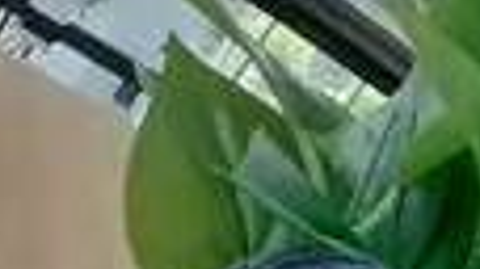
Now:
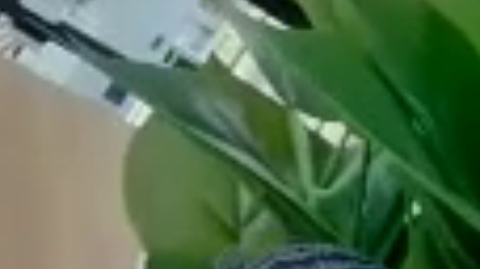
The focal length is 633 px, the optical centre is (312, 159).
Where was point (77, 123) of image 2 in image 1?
[84, 125]
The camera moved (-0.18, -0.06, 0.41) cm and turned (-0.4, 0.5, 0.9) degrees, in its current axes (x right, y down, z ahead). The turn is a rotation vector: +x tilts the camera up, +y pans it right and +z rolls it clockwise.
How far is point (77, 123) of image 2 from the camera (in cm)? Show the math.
In image 1: (84, 125)
Lens distortion: too large to triangulate
Depth ≈ 58.4 cm
